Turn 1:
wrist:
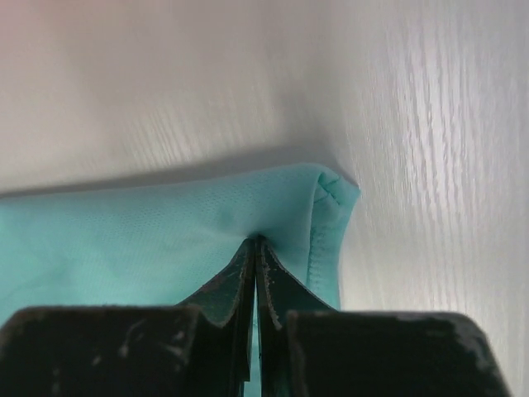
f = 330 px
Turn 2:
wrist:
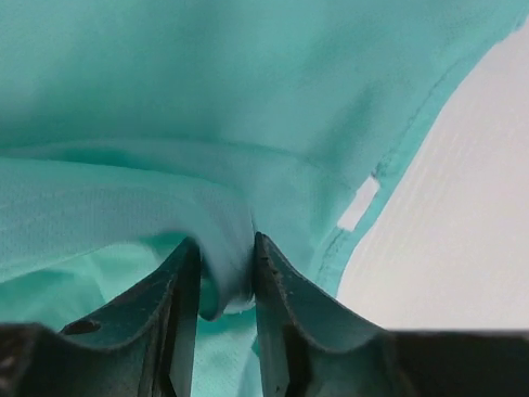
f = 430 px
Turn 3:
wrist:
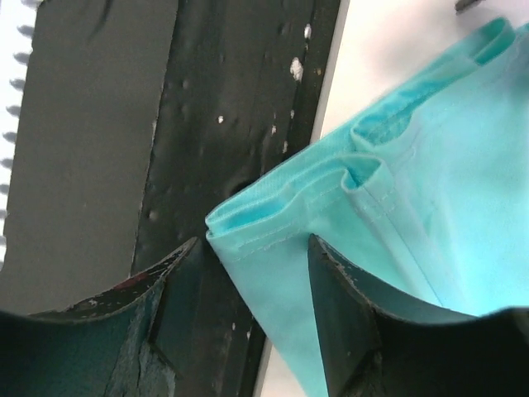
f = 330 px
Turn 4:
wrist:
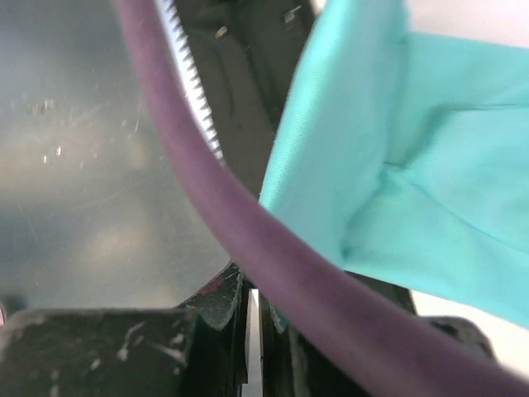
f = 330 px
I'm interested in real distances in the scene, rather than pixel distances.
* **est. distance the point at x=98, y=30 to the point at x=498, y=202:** 0.422 meters
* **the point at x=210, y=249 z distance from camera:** 0.322 meters
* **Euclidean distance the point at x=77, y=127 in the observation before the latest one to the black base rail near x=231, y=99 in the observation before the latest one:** 0.066 meters
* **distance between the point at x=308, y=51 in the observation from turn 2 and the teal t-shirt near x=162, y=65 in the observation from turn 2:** 0.053 meters
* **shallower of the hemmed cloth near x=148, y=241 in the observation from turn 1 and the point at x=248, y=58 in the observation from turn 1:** the point at x=248, y=58 in the observation from turn 1
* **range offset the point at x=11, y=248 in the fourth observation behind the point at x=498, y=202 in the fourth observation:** 0.100 meters
